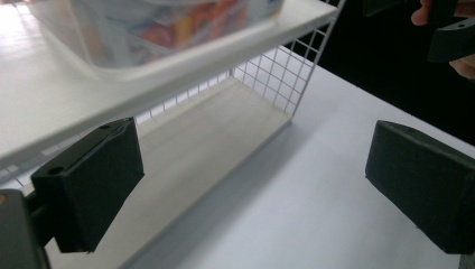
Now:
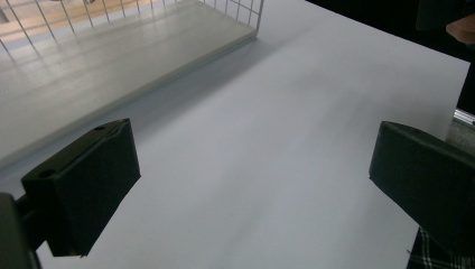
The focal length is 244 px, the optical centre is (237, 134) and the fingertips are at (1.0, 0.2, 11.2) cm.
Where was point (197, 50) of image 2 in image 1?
[245, 145]
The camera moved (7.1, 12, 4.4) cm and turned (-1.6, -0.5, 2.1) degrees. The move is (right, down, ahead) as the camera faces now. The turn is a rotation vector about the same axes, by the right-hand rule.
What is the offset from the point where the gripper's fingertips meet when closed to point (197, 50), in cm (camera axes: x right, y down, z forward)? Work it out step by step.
Same point in image 1: (245, 145)
Lens distortion: small
Corrected for the turn = (245, 145) rotated by (1.6, 0.5, -2.1) degrees = (247, 138)
Parallax in y = 138 − 50 = 88 px
Pixels from centre = 138 − 134 = 4 px
Depth = (focal length × move down − pixels from centre × move ahead) ÷ parallax = (244 × 12 − 4 × 4.4) ÷ 88 = (2928 − 17.6) ÷ 88 = 2910.4 ÷ 88 = 33.1 cm
Right of the camera = (x − centre x) × depth ÷ focal length = (197 − 237) × 33.1 ÷ 244 = -5.4 cm
Down from the camera = (y − centre y) × depth ÷ focal length = (50 − 134) × 33.1 ÷ 244 = -11.4 cm
From the fingertips = (right, down, depth) − fingertips = (-5.4, -11.4, 33.1) − (1.0, 0.2, 11.2) = (-6.4, -11.6, 21.9) cm
Would the fingertips close on that exact spot? no
